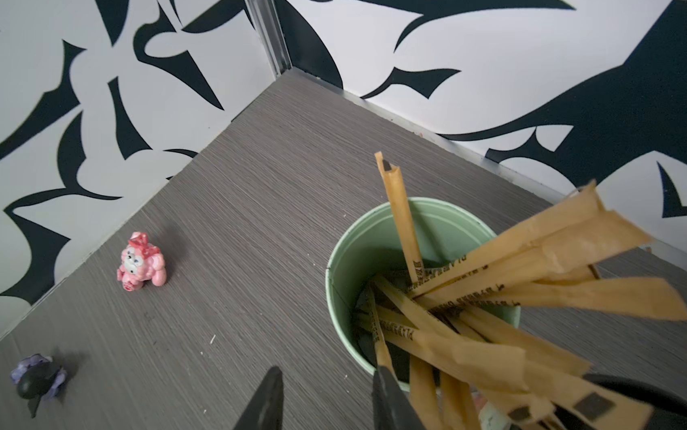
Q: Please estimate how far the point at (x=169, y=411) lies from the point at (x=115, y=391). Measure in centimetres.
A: roughly 7.9 cm
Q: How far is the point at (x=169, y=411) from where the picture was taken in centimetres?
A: roughly 28.2 cm
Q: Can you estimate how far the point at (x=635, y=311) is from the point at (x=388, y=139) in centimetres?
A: roughly 33.8 cm
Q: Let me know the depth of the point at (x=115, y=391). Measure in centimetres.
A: roughly 29.9 cm
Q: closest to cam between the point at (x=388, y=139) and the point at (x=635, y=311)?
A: the point at (x=635, y=311)
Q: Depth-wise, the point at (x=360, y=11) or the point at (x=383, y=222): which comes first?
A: the point at (x=383, y=222)
